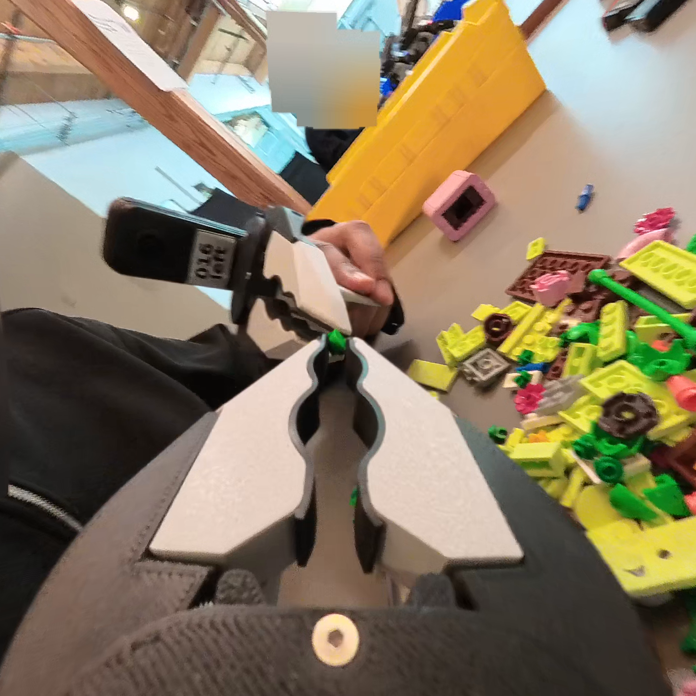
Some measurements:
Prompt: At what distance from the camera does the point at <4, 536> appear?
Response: 21.6 centimetres

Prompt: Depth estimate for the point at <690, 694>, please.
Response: 8.5 centimetres

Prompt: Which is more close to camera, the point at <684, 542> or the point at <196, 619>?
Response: The point at <196, 619>

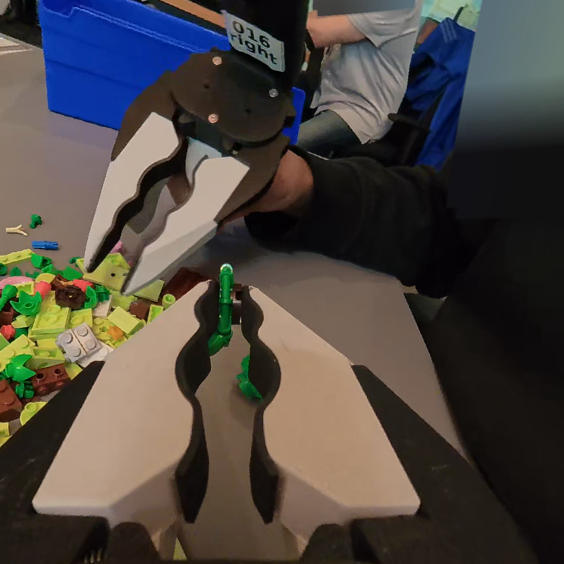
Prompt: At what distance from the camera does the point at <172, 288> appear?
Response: 25.8 centimetres

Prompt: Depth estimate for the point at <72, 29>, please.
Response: 38.5 centimetres

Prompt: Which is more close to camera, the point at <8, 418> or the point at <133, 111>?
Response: The point at <8, 418>

